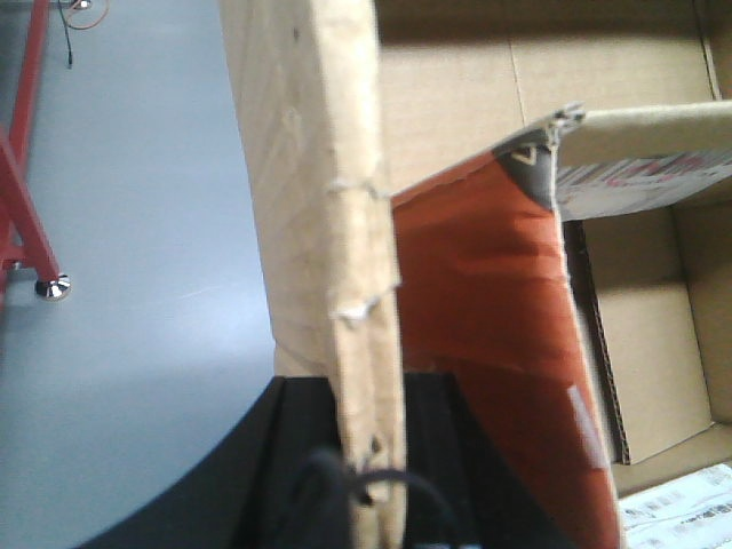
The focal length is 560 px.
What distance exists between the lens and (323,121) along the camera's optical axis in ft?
0.303

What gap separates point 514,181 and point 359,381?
0.080 m

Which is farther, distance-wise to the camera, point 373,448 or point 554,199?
point 554,199

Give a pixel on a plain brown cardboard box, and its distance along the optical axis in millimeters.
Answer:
(326,172), 93 millimeters

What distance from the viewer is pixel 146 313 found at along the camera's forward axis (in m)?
1.173

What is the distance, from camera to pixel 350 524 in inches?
2.82

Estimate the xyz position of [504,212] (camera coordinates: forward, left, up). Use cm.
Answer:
(14.5, -3.9, 0.9)

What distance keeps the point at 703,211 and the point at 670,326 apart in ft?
0.229

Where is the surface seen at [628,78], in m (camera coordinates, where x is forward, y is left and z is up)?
(0.334, -0.163, 0.101)

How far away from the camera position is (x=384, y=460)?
0.280ft

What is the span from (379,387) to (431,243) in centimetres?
10.5

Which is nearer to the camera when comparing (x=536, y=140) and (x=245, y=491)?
(x=245, y=491)

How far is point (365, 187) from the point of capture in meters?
0.091

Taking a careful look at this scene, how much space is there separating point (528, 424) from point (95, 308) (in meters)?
1.160

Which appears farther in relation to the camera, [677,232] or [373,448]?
[677,232]

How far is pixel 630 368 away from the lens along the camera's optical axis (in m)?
0.320

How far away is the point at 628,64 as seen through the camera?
1.108ft

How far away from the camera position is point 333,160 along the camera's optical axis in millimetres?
91
